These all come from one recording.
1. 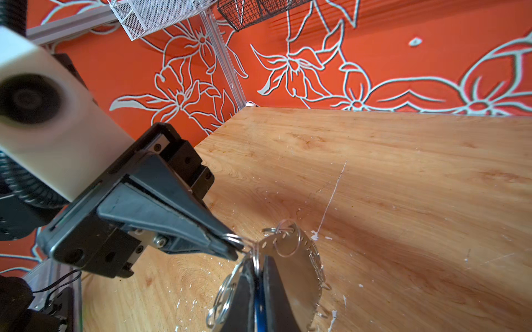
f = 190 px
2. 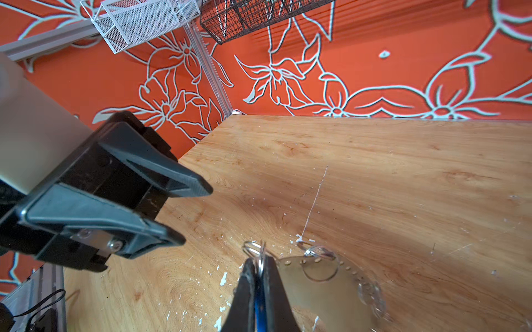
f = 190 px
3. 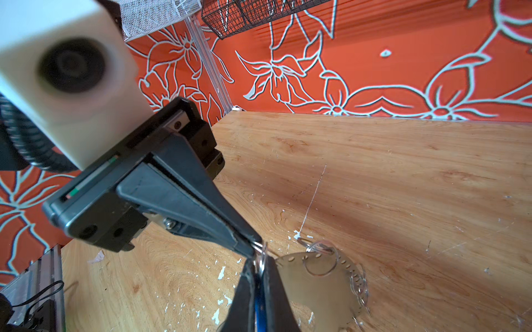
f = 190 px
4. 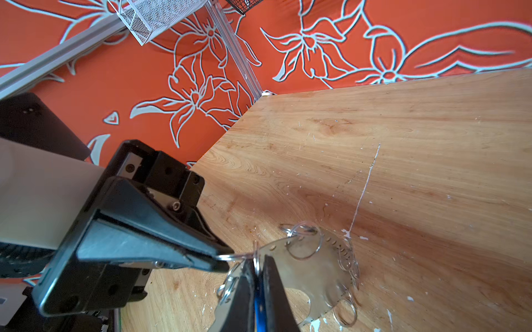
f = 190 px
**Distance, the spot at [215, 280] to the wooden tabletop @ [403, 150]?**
Approx. 15 inches.

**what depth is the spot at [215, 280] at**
Approx. 12 inches.

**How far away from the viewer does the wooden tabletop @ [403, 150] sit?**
Approx. 12 inches.

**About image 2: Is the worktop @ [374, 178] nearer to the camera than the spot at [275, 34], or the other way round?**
The worktop @ [374, 178].

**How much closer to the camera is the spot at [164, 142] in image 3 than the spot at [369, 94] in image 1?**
15 inches.

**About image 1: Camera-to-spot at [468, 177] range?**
Approx. 11 inches.

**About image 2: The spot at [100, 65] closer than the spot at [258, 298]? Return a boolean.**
False

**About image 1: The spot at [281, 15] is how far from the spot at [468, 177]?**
Approx. 22 inches.

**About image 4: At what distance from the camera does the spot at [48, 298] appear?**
Approx. 4 inches.

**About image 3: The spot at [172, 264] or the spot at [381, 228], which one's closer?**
The spot at [381, 228].

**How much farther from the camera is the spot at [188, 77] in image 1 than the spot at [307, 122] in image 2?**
5 inches.

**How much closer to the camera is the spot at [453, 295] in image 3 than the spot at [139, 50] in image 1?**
15 inches.

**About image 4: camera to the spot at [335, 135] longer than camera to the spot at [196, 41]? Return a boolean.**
False

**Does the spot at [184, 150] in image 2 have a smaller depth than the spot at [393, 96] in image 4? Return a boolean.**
False

